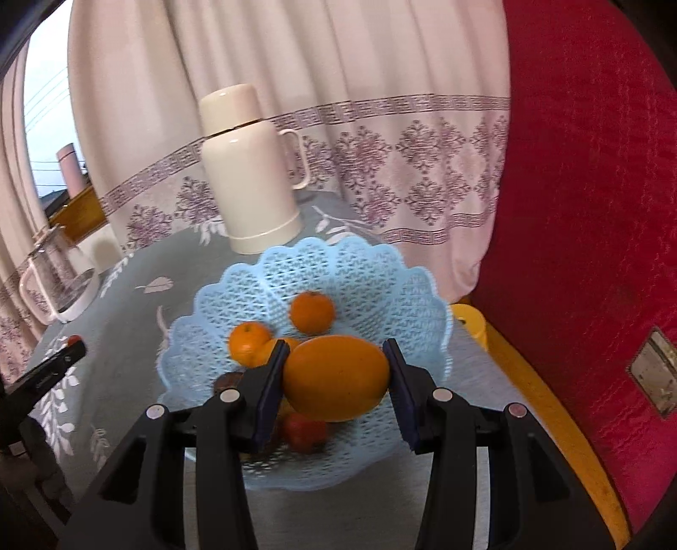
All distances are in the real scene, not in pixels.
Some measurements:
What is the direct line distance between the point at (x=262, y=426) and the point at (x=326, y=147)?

61.6 cm

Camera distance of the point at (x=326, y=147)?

56.9 cm

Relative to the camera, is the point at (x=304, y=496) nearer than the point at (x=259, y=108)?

yes

